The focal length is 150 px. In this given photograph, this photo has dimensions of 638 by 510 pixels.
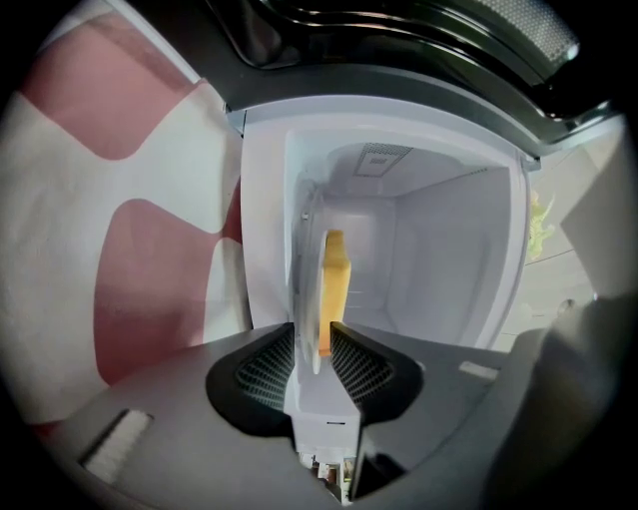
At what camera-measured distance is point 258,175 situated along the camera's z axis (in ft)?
0.266

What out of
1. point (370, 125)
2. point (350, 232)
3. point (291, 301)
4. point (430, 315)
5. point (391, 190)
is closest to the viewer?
point (370, 125)

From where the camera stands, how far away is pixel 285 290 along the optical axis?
0.098m

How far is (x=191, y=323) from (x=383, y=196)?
35.8 cm

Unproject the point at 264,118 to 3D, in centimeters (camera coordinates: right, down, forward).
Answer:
(-3.4, -8.5, 7.0)

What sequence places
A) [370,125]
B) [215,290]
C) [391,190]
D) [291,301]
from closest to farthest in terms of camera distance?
[370,125], [215,290], [291,301], [391,190]

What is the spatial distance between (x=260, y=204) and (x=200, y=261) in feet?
0.167

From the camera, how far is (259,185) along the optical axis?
0.083 m

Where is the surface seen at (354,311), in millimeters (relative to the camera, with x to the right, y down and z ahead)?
(87, 138, 347)

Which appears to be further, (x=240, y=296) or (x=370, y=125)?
(x=240, y=296)

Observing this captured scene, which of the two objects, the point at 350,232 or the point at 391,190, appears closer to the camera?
the point at 391,190

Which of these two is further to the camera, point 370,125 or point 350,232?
point 350,232

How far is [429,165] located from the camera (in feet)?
0.430

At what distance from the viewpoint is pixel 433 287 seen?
18.0cm

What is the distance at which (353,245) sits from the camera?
0.348 m

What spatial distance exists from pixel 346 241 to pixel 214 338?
0.312 metres

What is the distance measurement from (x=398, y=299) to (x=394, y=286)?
0.112 ft

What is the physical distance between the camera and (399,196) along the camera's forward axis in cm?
28.0

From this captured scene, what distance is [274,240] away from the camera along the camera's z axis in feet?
0.295

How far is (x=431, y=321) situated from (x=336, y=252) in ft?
0.594

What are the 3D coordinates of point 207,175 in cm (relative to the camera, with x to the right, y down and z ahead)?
(-6.8, -4.9, 7.2)

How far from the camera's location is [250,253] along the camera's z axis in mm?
93

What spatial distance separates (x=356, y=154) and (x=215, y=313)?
219 mm
